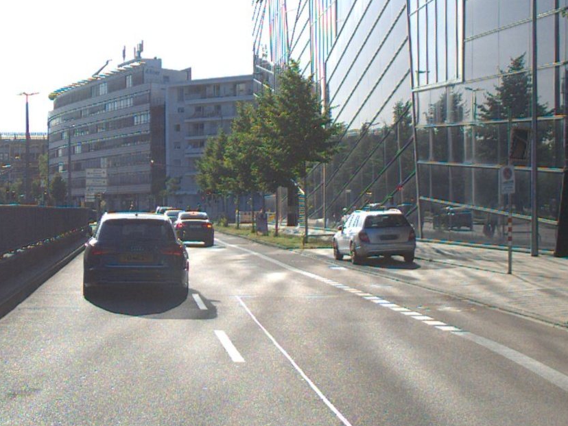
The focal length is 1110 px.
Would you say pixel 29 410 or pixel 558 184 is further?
pixel 558 184

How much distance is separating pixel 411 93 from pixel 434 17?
14.0 feet

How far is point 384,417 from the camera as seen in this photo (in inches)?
326

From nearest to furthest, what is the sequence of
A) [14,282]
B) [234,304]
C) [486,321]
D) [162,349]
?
[162,349], [486,321], [234,304], [14,282]

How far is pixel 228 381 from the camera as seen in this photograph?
383 inches

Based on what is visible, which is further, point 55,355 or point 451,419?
point 55,355

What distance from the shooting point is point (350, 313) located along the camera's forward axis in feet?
53.8

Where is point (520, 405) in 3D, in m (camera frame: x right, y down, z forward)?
(1.83, 1.43, 8.95)

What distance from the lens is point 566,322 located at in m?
15.9

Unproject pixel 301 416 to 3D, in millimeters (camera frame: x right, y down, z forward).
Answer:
(124, 1432, 8266)

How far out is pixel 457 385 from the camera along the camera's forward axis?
9.79m

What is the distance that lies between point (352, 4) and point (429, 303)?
42269 mm

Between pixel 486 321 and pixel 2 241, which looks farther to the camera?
pixel 2 241

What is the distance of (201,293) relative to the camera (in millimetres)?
19370

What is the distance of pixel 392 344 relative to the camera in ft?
41.9

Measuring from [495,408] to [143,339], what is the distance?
16.2 feet

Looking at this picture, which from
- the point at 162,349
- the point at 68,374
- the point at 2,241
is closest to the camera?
the point at 68,374

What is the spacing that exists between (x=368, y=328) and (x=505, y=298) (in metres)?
5.42

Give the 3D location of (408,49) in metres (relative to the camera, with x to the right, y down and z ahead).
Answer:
(5.09, -6.45, 46.62)

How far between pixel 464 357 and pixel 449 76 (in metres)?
30.0

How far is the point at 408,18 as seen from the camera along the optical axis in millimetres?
46688

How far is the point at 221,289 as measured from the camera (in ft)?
66.3

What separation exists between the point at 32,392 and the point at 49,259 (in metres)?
19.1
